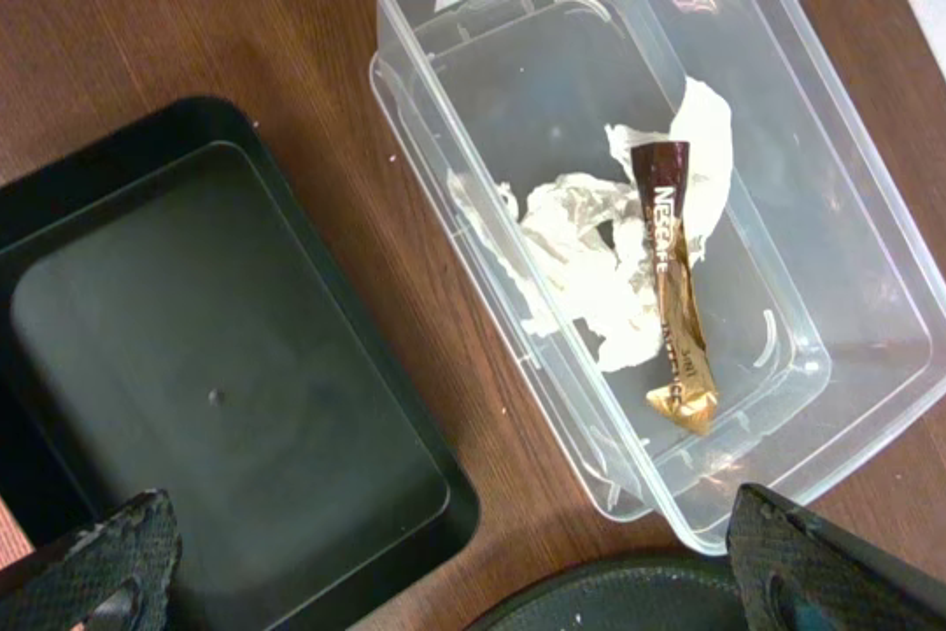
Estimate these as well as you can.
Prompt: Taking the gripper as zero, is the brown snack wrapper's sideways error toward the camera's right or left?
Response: right

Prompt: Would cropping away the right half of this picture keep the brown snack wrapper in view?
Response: no

